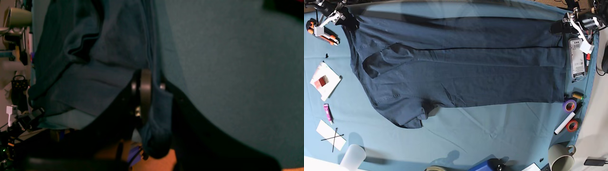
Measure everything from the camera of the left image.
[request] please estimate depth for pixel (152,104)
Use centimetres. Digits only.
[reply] 9.3
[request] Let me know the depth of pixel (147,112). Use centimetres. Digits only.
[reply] 9.4
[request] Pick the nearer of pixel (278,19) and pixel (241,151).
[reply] pixel (241,151)
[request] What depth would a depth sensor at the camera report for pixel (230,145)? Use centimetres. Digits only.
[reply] 5.0
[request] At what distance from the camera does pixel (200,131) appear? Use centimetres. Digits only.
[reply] 5.8
